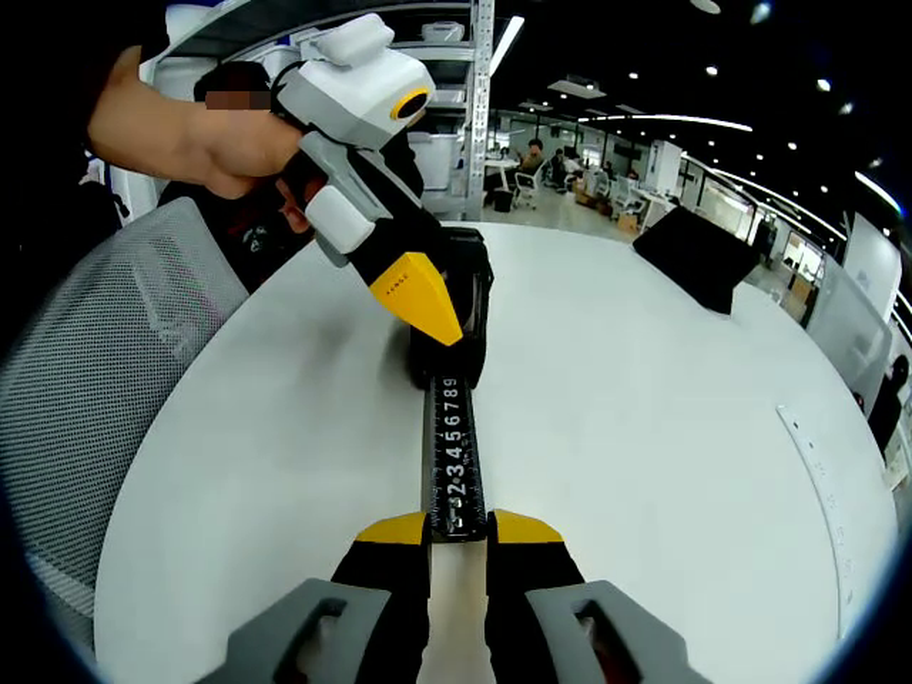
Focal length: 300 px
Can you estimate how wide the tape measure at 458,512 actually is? 2.1 centimetres.
